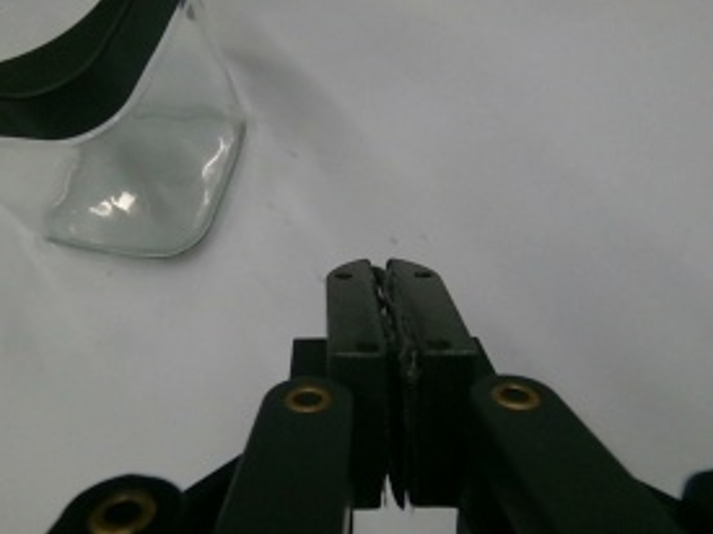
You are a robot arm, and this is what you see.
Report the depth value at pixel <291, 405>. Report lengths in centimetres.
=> 6.9cm
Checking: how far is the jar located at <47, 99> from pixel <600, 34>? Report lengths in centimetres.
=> 20.4cm
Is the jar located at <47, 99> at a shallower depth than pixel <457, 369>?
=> no
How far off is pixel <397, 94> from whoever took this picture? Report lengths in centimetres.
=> 22.4cm
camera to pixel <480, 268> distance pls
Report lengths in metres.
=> 0.188m
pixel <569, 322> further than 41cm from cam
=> no
